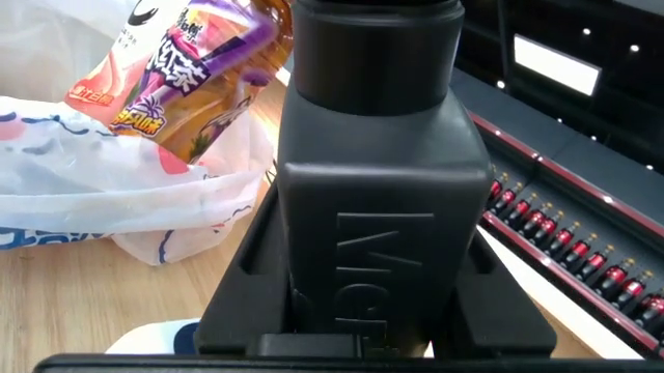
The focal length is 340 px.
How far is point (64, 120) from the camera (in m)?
0.133
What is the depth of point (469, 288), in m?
0.077
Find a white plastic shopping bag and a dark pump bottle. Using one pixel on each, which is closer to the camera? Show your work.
White plastic shopping bag: pixel (95, 184), depth ≈ 15.4 cm
Dark pump bottle: pixel (384, 166), depth ≈ 5.3 cm
Comparison: 5.3 < 15.4
Closer to the camera: dark pump bottle
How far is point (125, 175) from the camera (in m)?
0.165
